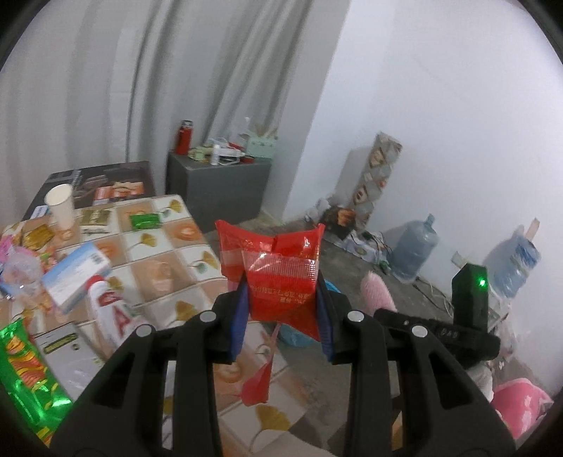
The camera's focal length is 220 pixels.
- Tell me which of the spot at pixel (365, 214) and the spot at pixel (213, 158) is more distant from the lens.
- The spot at pixel (365, 214) is deeper.
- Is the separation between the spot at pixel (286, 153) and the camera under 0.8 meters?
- No.
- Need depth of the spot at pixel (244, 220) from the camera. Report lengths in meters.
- I'd say 1.39 meters.
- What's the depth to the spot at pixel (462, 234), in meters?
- Around 1.11 meters.
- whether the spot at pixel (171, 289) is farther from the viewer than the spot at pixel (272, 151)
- No.
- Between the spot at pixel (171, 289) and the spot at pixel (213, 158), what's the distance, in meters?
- About 0.84 meters, straight-line.
